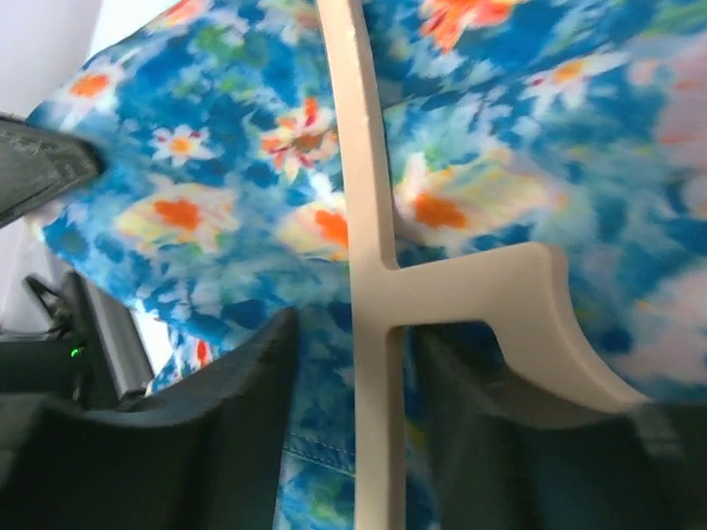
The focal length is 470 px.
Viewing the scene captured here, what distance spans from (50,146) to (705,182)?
18.3 cm

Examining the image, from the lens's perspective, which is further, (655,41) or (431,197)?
(431,197)

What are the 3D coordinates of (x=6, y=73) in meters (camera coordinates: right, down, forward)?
(-0.358, -0.198, 0.482)

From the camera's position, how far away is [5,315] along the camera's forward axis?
601 millimetres

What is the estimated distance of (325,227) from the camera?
15.7 cm

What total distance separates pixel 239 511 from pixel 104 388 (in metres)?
0.308

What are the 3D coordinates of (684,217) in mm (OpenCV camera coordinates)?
(68, -10, 95)

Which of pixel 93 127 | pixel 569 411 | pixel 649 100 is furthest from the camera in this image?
pixel 93 127

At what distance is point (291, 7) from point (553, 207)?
0.393ft

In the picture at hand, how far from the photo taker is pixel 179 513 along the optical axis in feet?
0.199

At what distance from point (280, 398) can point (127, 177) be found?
0.335ft

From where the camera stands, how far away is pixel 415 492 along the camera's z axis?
5.13 inches

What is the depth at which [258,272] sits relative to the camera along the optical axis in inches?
6.32

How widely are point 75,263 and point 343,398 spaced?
0.107 m

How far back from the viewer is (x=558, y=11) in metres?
0.121

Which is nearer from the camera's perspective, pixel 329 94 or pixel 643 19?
pixel 643 19

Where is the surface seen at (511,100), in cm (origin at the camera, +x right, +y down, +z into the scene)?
(3.8, -3.9, 11.1)

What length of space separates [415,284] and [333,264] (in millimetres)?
46

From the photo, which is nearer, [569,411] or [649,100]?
[569,411]

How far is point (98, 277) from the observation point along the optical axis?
0.165m

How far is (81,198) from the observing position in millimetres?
165

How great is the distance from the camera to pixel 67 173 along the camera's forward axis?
15.8cm

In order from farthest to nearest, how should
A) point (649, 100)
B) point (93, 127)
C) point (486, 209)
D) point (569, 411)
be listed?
1. point (93, 127)
2. point (486, 209)
3. point (649, 100)
4. point (569, 411)
